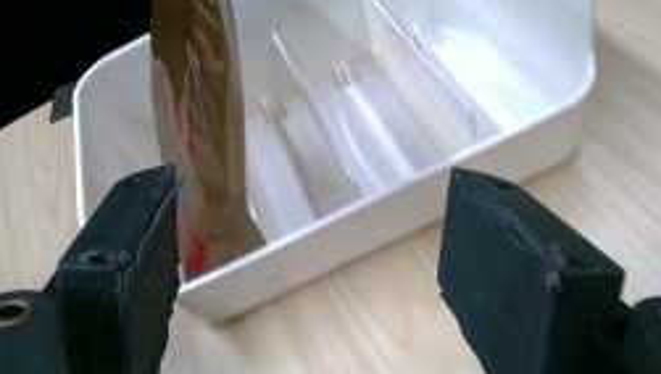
Prompt: For this image, determine the depth of the point at (198, 151). (Unit: m) Roughly is fine. Return JSON.
Response: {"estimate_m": 0.24}

Prompt: For this image, determine the depth of the point at (185, 233). (Unit: m) Roughly is fine. Return JSON.
Response: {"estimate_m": 0.28}

Prompt: For this image, determine the depth of the point at (601, 6). (Unit: m) Roughly is fine. Return JSON.
Response: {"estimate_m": 0.35}

Prompt: For this image, determine the depth of the point at (283, 64). (Unit: m) Roughly is fine. Return JSON.
Response: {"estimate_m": 0.34}

Prompt: For this image, determine the depth of the point at (309, 212). (Unit: m) Roughly is fine. Return JSON.
Response: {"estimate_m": 0.32}

Prompt: For this image, determine the depth of the point at (543, 298). (Unit: m) Roughly is fine. Return JSON.
Response: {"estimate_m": 0.08}

Prompt: How far from the camera would you say the point at (312, 146) is? (Unit: m) Roughly is fine. Return JSON.
Response: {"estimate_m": 0.35}

Prompt: How far is it from the point at (309, 212) over to the point at (185, 233)? (Unit: m) Roughly is fine. Return JSON.
Response: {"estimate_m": 0.08}

